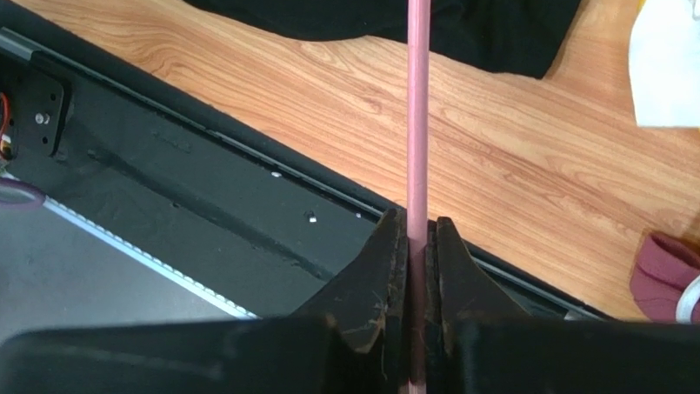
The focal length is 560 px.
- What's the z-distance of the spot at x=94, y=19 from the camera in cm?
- Around 48.0 centimeters.
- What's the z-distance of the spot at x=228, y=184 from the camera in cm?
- Around 45.6 centimeters.
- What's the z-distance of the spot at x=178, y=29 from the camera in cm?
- Around 44.6 centimeters.
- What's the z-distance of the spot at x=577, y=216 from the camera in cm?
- Around 34.6 centimeters.
